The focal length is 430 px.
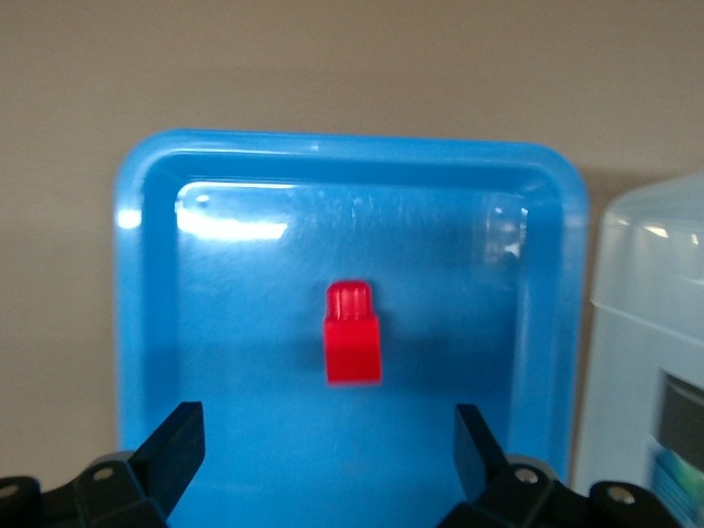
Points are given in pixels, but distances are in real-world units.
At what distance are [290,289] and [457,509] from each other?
19.0 cm

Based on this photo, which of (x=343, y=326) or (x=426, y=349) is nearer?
(x=343, y=326)

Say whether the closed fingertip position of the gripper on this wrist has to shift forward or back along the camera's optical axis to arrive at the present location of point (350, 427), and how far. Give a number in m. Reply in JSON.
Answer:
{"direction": "forward", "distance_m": 0.108}

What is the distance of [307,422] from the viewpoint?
270 mm

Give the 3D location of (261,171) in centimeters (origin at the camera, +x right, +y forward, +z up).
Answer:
(-5.4, 24.5, 5.6)

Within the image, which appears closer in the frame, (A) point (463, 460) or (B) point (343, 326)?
(A) point (463, 460)

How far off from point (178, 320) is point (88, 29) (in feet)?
0.580

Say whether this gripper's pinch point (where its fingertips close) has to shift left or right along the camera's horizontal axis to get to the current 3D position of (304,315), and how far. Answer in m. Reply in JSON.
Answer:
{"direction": "left", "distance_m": 0.021}

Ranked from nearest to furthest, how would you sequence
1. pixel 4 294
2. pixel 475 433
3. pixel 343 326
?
pixel 475 433, pixel 343 326, pixel 4 294

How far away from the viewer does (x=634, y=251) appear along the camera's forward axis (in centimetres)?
27.0

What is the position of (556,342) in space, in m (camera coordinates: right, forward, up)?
(0.119, 0.252, -0.044)

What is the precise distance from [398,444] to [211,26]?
0.919 feet

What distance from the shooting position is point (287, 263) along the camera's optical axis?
0.261 meters

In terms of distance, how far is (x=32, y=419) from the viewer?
260 mm

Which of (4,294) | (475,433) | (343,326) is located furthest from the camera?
(4,294)

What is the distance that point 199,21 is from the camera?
246 mm

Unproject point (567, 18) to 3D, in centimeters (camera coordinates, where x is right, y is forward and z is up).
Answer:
(12.8, 25.6, 15.2)

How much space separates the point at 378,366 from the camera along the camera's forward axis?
0.769 feet

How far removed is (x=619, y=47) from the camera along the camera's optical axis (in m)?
0.259

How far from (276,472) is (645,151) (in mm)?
309

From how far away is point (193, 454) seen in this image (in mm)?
141

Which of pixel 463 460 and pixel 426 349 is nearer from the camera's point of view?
pixel 463 460

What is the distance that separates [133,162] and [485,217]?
20.3 centimetres

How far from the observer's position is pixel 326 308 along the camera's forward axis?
265 mm

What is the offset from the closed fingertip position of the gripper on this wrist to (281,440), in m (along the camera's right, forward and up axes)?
(-0.037, 0.106, -0.047)

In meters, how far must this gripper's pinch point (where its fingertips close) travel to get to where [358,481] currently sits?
0.135

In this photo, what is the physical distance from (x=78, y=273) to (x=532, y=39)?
30.9 cm
